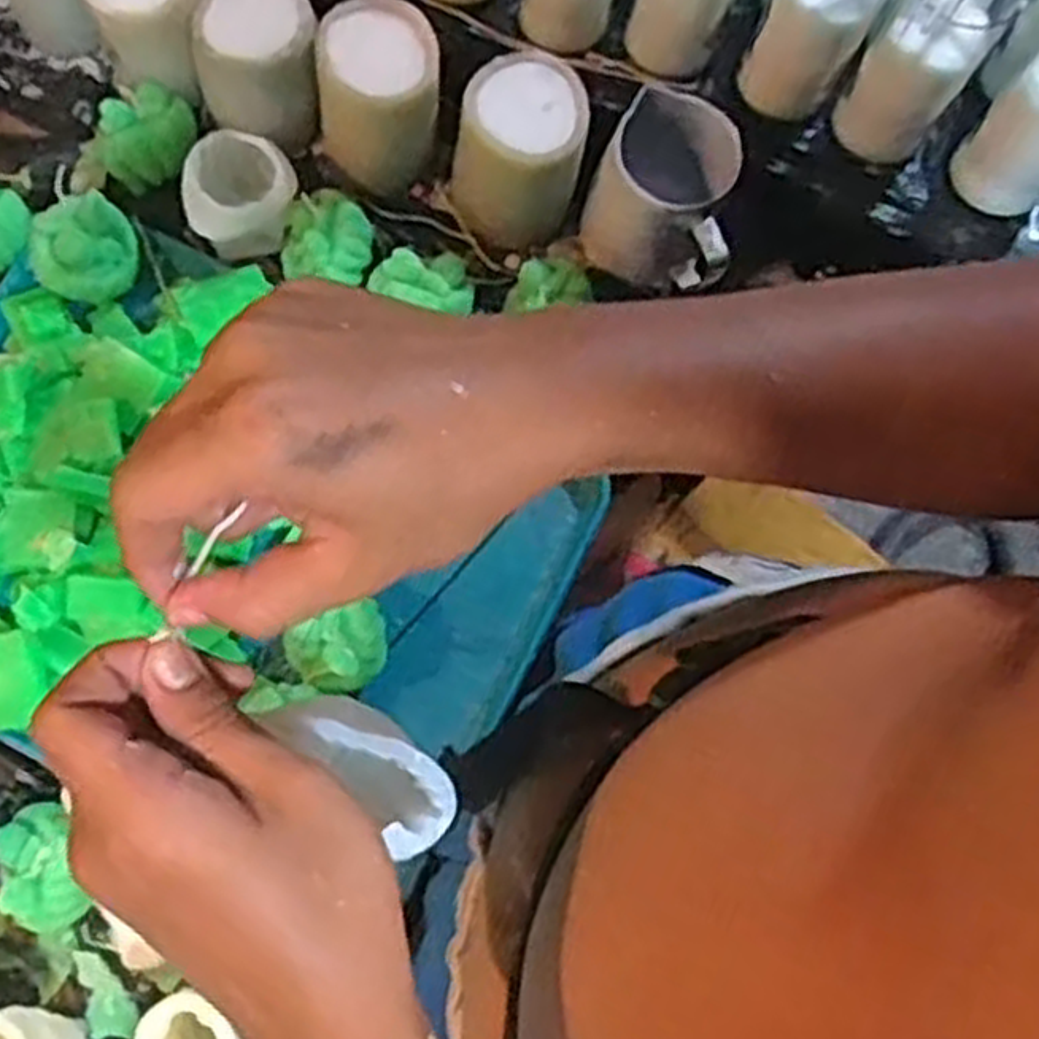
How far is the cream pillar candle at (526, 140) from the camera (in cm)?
77.7
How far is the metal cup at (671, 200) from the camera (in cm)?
77.1
